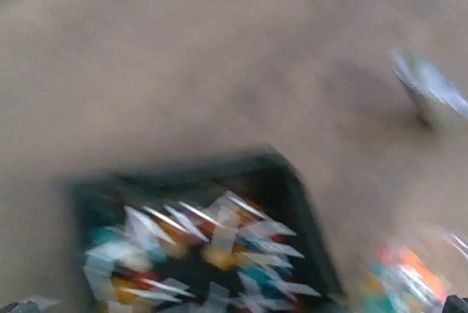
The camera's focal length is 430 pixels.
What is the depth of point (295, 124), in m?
0.410
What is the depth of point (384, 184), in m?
0.406
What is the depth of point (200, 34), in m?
0.431
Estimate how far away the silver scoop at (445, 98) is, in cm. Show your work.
Actual size ~ 5.2 cm
Edges: (427, 123), (456, 85)
Size in pixels = sqrt((456 - 427)**2 + (123 - 85)**2) = 48 px
Distance = focal length * actual size / size in pixels = 430 * 5.2 / 48 = 46.6 cm
